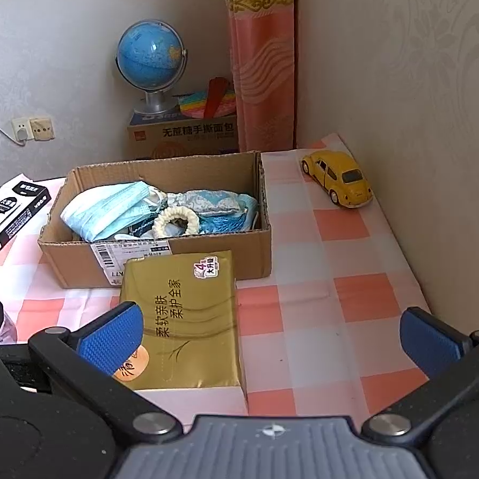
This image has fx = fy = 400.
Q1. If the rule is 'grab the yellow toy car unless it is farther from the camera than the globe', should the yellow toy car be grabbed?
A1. yes

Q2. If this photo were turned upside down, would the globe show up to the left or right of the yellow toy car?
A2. right

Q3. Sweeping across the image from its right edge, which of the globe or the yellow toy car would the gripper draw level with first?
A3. the yellow toy car

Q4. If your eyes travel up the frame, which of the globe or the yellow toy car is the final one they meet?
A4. the globe

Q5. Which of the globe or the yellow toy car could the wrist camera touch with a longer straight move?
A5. the globe

